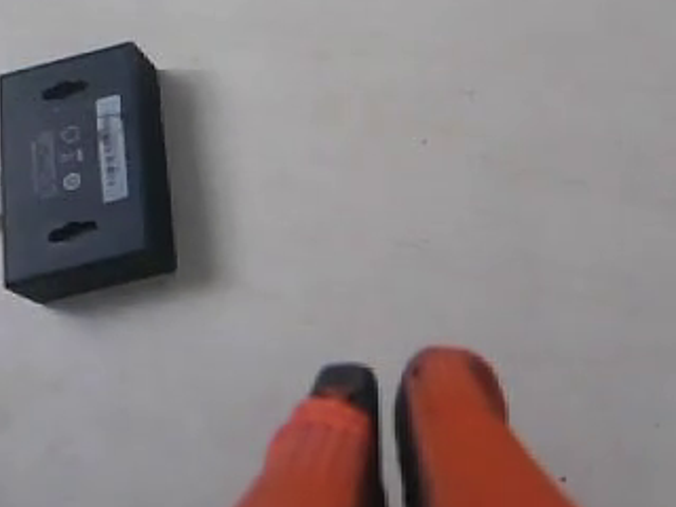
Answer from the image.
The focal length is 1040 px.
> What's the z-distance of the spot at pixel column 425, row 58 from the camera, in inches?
14.7
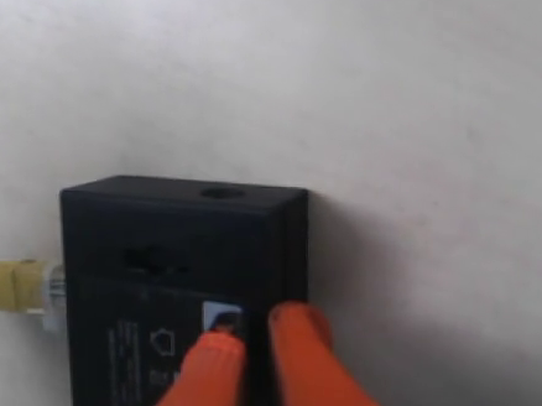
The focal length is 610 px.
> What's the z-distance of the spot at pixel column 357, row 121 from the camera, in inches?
4.9
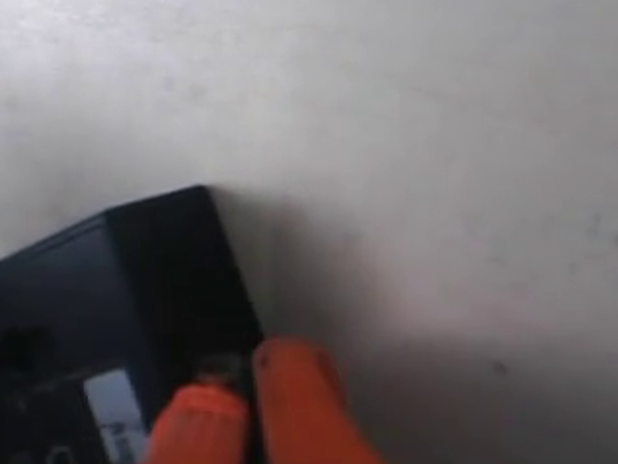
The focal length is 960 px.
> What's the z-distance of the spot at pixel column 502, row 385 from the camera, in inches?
4.9
